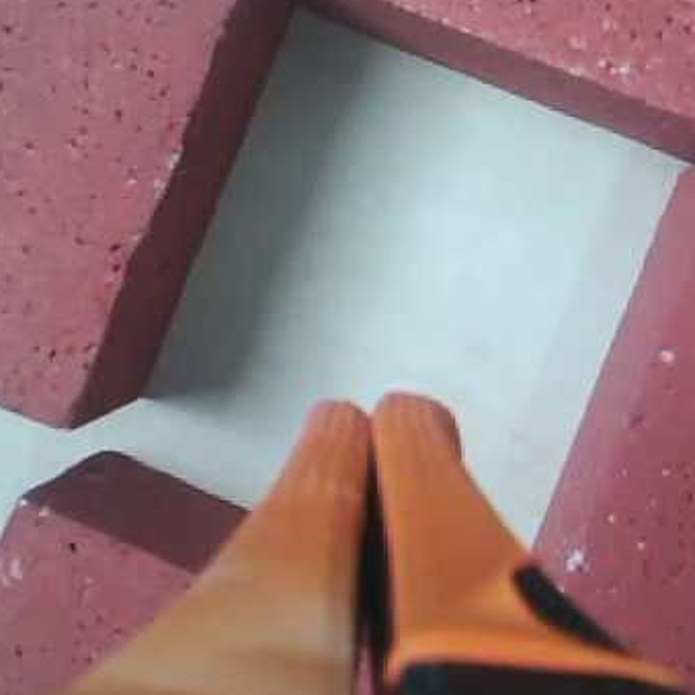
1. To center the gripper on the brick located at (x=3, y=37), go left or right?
The answer is left.
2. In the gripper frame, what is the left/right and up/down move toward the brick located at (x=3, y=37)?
You'd move 7.8cm left and 3.0cm up.
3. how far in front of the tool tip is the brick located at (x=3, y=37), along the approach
Roughly 11.3cm ahead of the tips.
